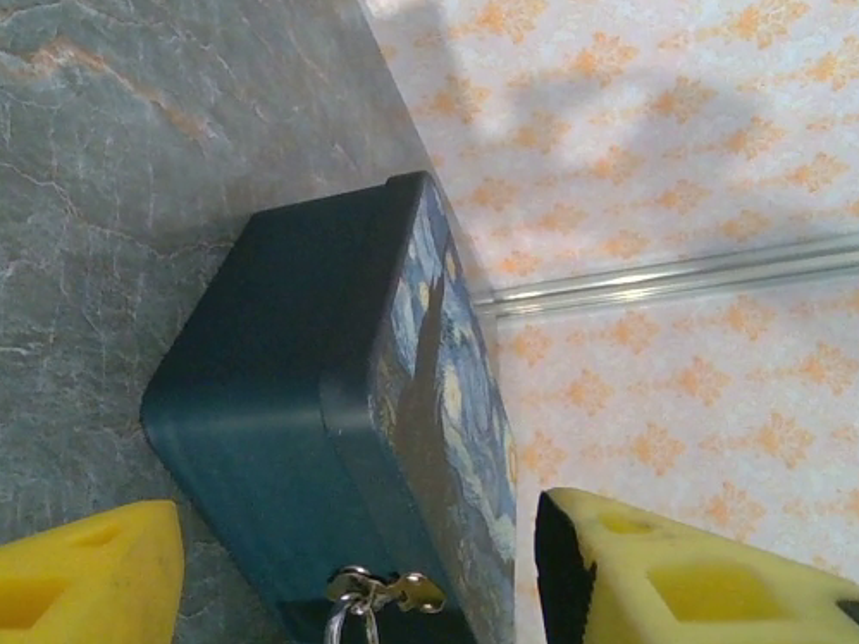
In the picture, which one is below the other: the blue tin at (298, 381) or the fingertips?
In the picture, the fingertips are below the blue tin at (298, 381).

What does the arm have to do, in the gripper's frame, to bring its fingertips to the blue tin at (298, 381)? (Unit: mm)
The TCP reaches the blue tin at (298, 381) after a tool-frame translation of 18 mm left, 30 mm down and 78 mm forward.

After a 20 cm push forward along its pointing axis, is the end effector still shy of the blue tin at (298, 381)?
Nope

